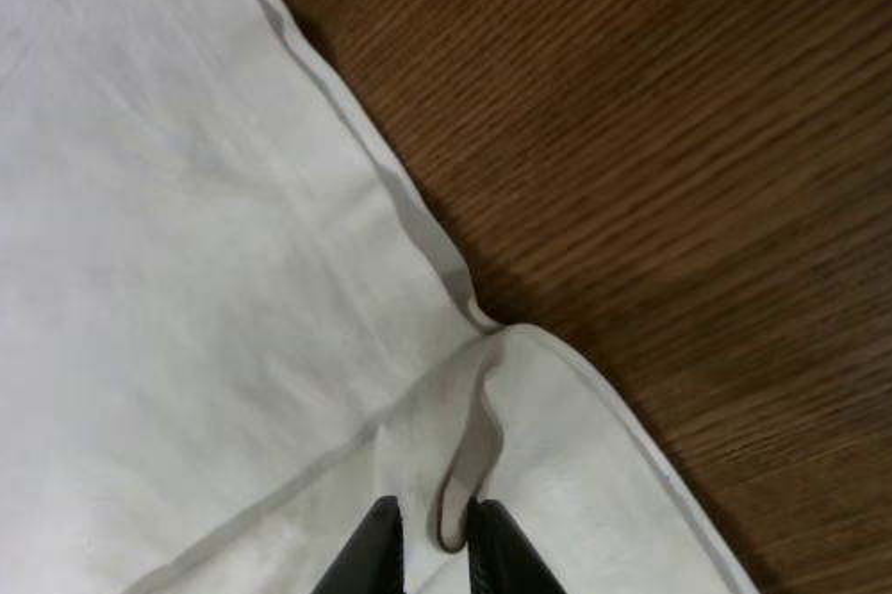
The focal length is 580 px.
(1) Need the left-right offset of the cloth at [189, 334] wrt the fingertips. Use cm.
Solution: Left: 8.0 cm
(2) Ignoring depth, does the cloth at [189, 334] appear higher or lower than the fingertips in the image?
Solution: Higher
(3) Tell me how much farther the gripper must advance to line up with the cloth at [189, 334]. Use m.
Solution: 0.087 m
